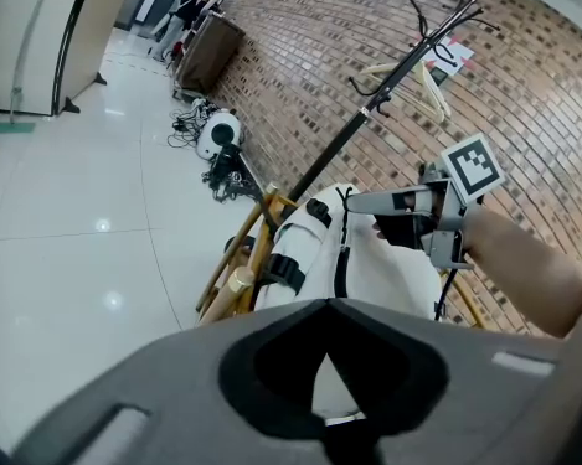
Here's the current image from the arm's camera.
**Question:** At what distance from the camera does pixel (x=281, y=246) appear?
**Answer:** ~0.265 m

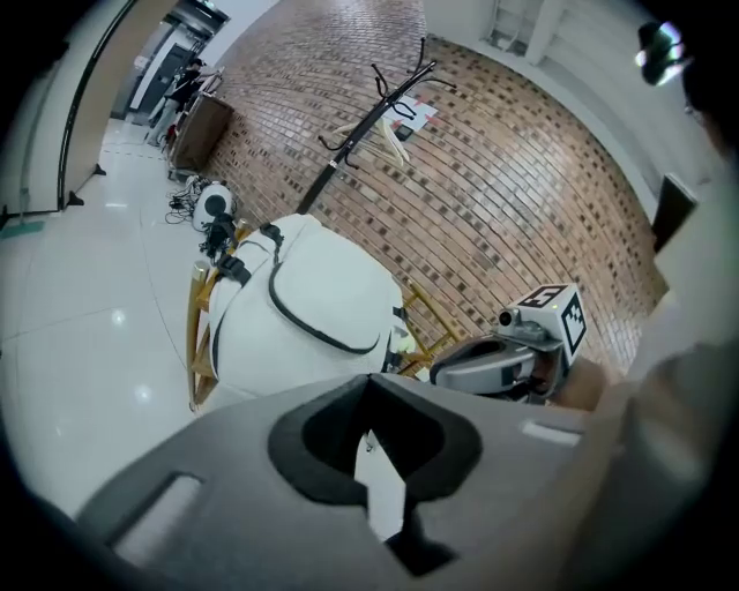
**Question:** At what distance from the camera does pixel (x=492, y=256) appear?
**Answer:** ~0.807 m

